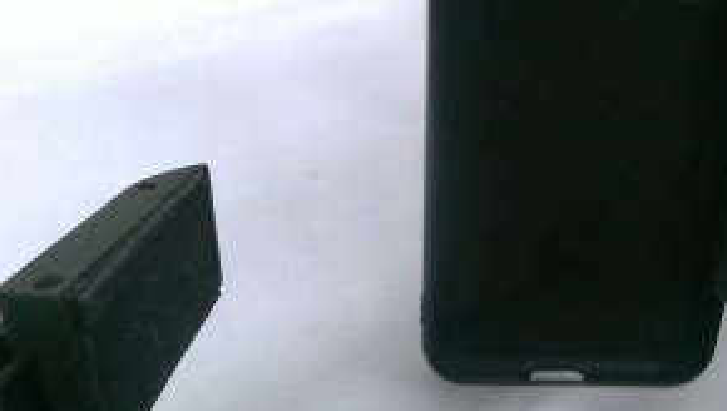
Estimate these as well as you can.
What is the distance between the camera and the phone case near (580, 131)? Around 4.8 in.
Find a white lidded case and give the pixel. Not found.
